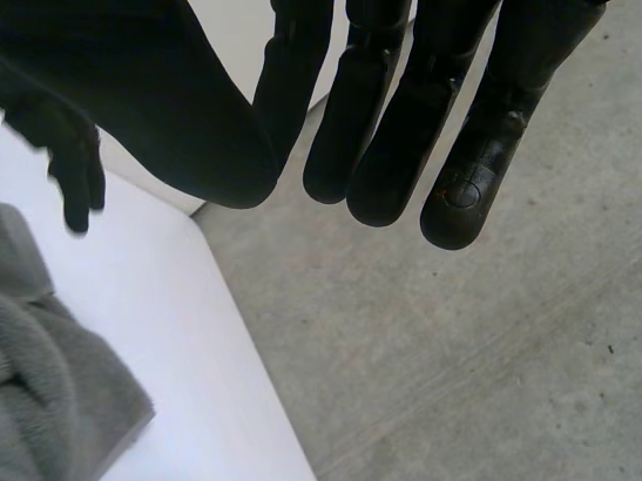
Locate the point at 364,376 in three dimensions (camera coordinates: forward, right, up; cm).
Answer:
(69.6, 6.5, -20.3)

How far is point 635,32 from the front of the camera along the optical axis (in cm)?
69.1

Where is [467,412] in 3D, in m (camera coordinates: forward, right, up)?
(0.613, 0.193, -0.227)

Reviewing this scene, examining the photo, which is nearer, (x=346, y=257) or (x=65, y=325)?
(x=65, y=325)

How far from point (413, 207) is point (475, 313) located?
0.657 ft

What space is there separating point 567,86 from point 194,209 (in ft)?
2.34

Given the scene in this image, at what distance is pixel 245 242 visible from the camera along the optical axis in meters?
0.90

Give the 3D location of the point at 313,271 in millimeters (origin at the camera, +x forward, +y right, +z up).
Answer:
(801, -13, -54)

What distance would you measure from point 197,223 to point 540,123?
668 mm

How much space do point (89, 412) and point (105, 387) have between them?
0.094 ft

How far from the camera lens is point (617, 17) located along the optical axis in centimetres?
71.4

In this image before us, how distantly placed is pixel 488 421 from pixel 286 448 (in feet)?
0.93

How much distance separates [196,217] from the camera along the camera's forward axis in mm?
979

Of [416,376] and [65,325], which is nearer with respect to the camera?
[65,325]

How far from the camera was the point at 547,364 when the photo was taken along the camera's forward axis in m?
0.59

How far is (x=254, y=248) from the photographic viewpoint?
88.4 centimetres

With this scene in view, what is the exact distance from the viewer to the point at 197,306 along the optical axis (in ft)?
2.45

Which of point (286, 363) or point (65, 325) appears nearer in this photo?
point (65, 325)

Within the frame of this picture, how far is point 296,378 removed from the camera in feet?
2.45

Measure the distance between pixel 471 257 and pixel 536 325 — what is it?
0.13 m

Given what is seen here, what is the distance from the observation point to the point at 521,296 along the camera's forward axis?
2.073 ft
